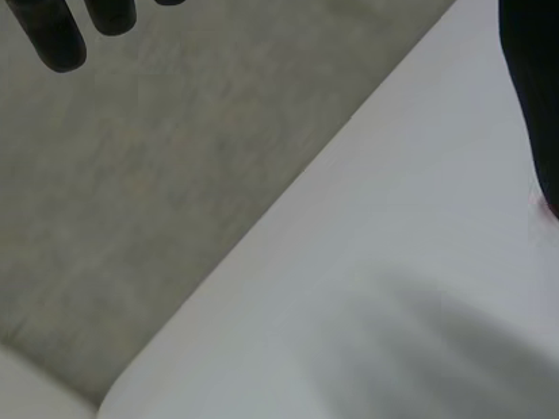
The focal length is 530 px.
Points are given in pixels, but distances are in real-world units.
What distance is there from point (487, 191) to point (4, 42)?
0.53 metres

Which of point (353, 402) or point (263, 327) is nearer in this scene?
point (353, 402)

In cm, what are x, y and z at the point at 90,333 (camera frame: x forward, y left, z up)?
(67.0, 23.9, -15.6)

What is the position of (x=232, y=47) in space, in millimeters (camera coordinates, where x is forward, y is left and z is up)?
(644, 58, 199)

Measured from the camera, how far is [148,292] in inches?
26.71

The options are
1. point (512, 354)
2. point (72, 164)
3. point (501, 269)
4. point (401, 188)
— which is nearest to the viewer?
point (512, 354)

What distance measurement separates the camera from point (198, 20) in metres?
0.63

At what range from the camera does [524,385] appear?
23.8cm

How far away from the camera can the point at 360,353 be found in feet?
1.11

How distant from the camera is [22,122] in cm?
60.2

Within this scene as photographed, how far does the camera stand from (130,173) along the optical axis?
644 mm

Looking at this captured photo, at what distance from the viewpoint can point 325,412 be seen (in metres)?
0.32

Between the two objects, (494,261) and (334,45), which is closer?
(494,261)

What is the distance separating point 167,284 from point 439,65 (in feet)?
1.38

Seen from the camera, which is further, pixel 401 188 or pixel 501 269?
pixel 401 188

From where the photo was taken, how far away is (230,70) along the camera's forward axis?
0.65 meters

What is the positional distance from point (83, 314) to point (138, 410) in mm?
166

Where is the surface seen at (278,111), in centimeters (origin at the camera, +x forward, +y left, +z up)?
(67.4, 0.2, 12.6)

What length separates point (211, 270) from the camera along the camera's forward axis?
0.69m

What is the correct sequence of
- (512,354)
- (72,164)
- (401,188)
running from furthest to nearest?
(72,164)
(401,188)
(512,354)

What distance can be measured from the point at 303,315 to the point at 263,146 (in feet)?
1.00

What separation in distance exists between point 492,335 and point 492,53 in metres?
0.32

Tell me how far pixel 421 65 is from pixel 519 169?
1.041 ft
